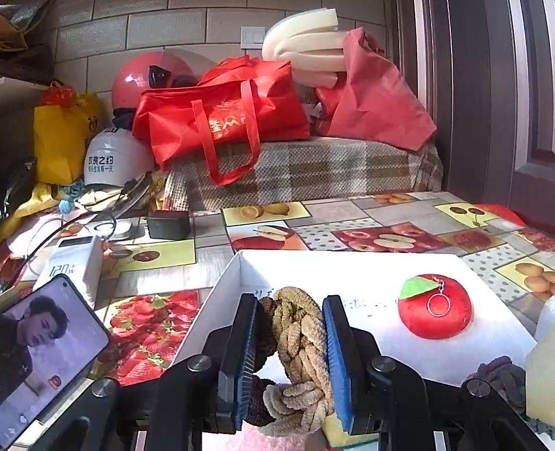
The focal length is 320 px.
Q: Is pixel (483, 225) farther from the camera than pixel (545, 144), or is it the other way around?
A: Pixel (545, 144).
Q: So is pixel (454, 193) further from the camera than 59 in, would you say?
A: No.
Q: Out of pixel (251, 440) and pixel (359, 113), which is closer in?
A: Pixel (251, 440).
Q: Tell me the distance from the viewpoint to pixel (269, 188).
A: 30.1 in.
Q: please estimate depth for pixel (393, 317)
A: 11.2 in.
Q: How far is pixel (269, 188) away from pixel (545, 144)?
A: 31.0 in.
